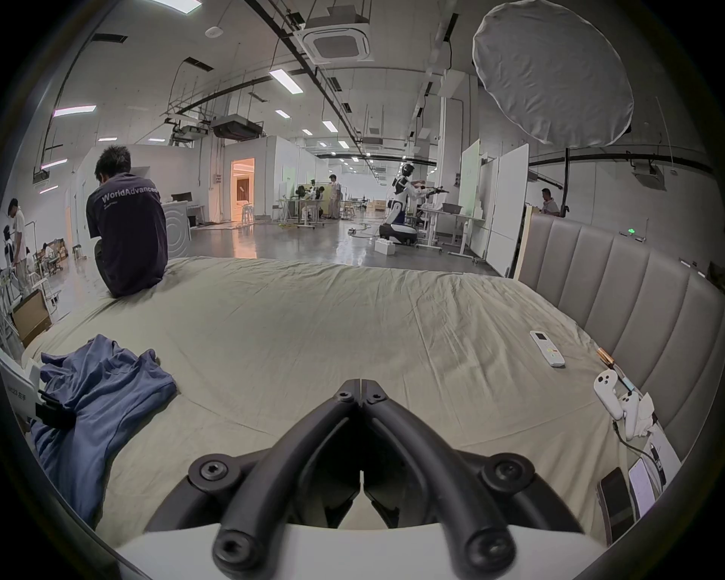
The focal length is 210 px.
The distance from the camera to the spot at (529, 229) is 0.788 m.
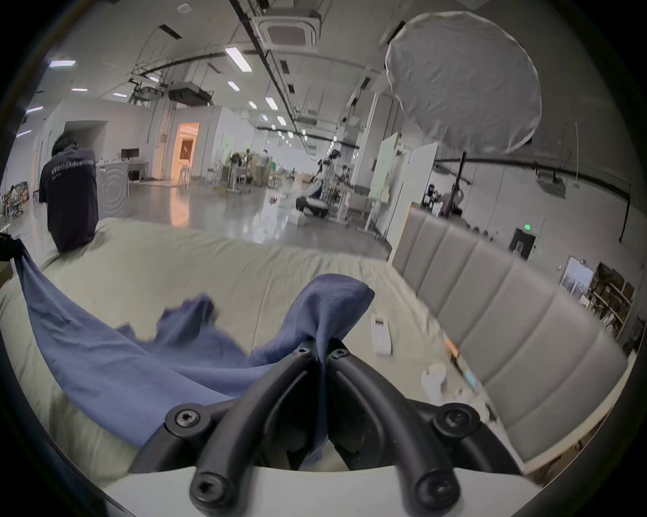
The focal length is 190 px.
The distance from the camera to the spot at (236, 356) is 0.352 m.
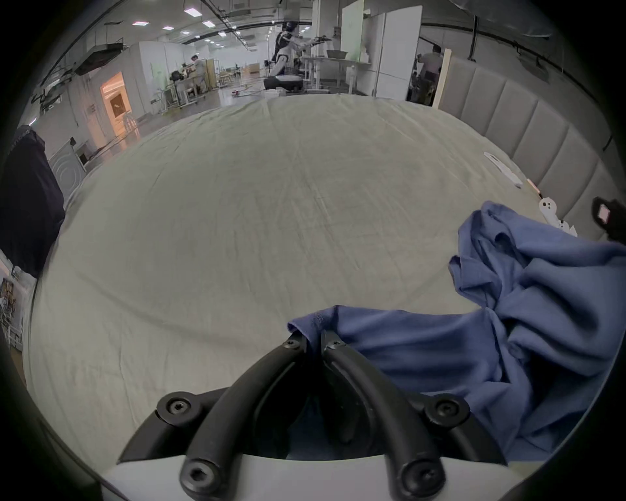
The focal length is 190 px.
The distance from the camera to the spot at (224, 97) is 2.836 m.
